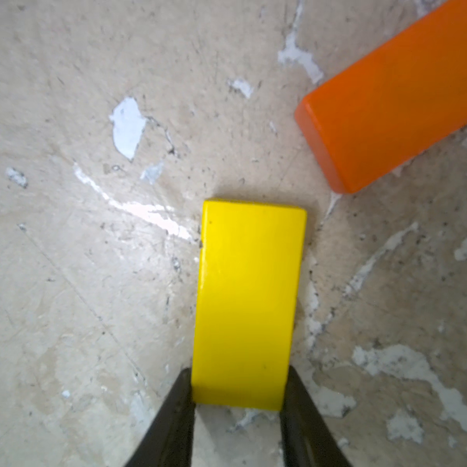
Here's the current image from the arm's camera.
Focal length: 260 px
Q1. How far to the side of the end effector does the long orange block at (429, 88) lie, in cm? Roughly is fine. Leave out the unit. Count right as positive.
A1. 5

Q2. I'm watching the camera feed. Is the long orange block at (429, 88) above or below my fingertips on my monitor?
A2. above

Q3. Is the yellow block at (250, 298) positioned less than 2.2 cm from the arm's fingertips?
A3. no

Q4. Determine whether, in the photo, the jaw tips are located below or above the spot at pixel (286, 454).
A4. above

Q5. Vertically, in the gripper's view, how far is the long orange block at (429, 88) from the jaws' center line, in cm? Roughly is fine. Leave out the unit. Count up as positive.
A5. 9

